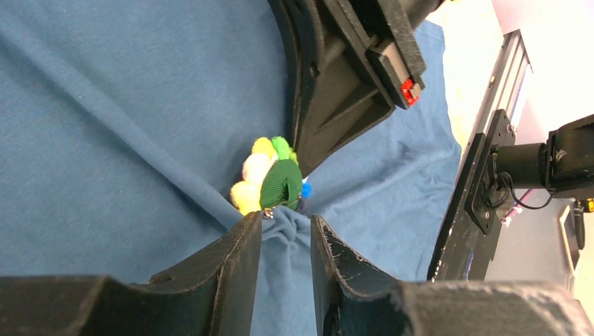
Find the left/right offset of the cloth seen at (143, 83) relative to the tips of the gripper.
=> 7.8 centimetres to the left
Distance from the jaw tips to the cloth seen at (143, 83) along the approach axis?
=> Approximately 6.2 centimetres
